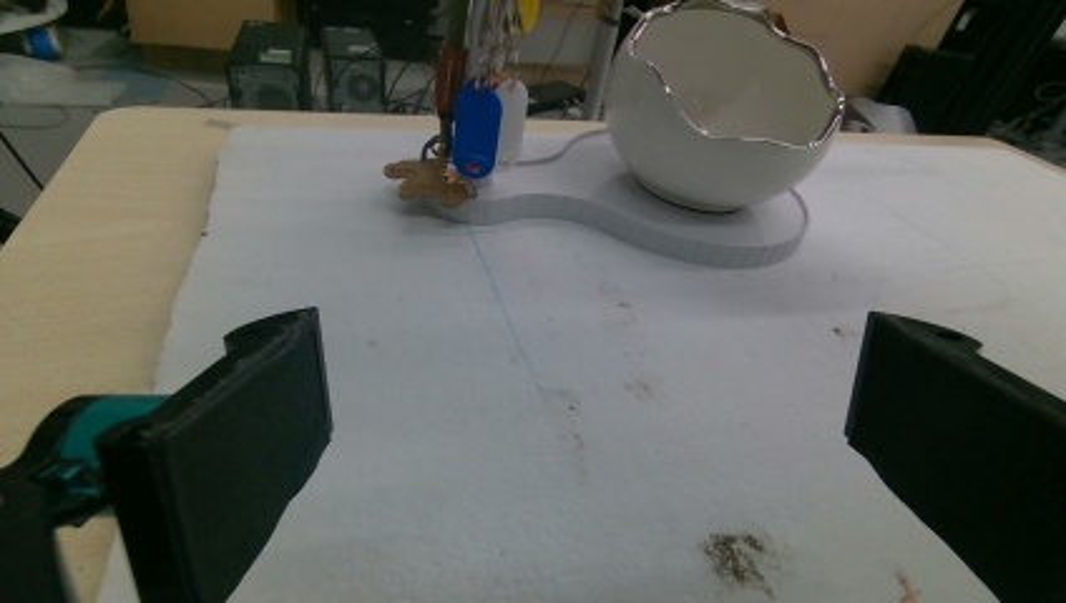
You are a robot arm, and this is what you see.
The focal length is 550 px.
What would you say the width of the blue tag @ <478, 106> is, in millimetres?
22 mm
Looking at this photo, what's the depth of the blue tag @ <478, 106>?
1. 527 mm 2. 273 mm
2
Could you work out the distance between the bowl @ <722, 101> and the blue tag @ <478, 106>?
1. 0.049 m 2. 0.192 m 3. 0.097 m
2
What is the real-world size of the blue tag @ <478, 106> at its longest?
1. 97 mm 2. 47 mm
2
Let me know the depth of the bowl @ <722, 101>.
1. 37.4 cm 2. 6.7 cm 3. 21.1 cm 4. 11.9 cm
1
